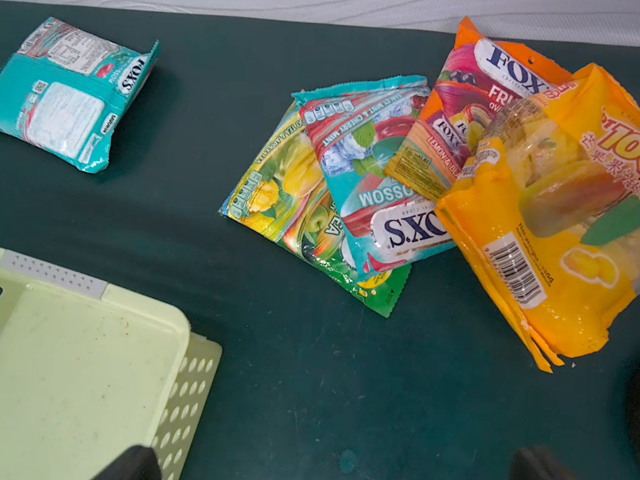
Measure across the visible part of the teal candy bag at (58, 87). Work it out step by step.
Real size ≈ 12.5 cm
Opposite edges: (33, 144), (83, 31)
Size in the image = √((83 − 33)² + (144 − 31)²) = 124 px
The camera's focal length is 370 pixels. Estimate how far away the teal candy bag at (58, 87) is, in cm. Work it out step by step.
Depth = focal length × real size / size in the image = 370 × 12.5 / 124 = 37.3 cm
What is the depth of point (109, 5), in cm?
43.5
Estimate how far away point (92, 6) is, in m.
0.438
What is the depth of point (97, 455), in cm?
27.8
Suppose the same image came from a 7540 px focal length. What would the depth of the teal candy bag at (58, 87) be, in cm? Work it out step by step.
Depth = focal length × real size / size in the image = 7540 × 12.5 / 124 = 760.1 cm
